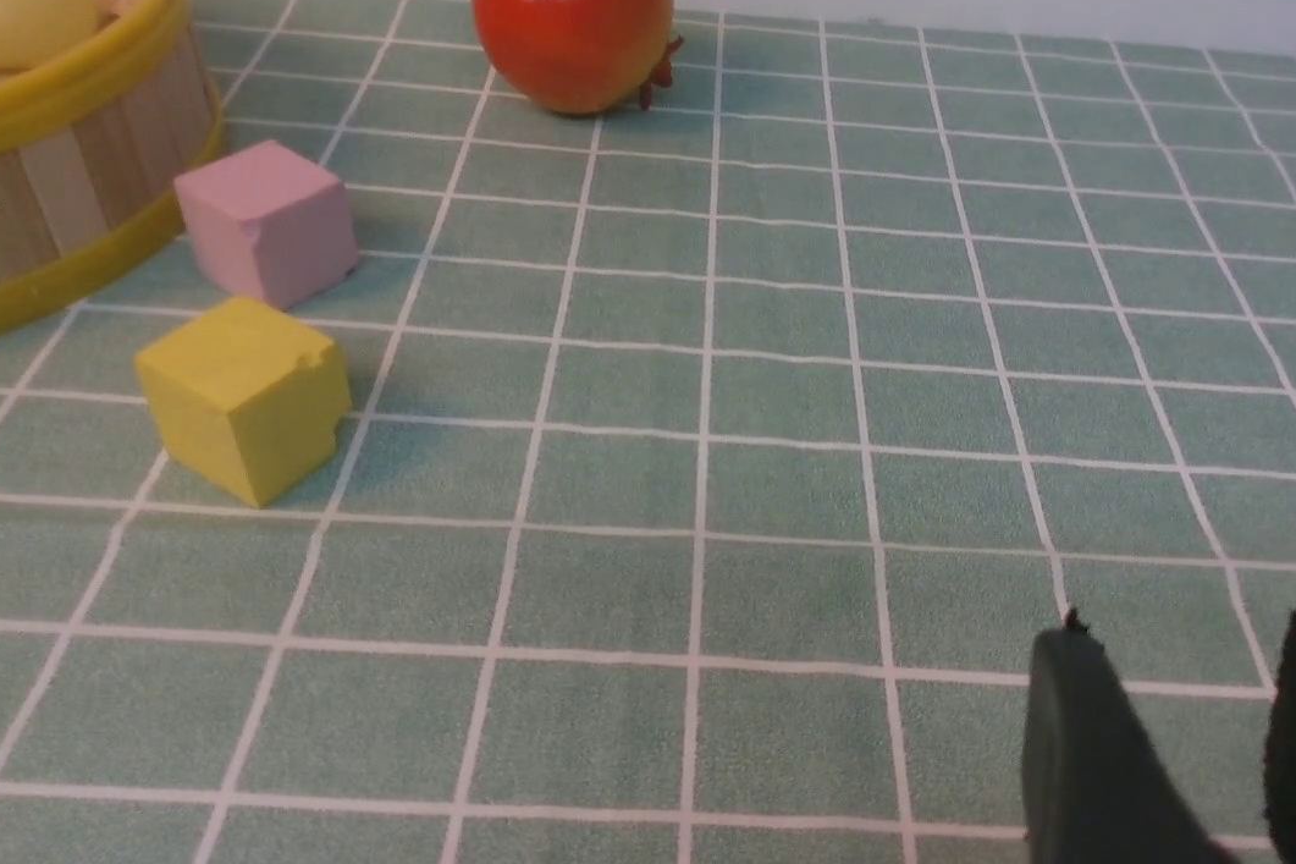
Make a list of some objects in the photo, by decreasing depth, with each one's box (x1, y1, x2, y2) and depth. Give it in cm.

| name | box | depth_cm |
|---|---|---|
| pink cube | [175, 141, 359, 309] | 32.2 |
| yellow cube | [134, 297, 352, 507] | 26.7 |

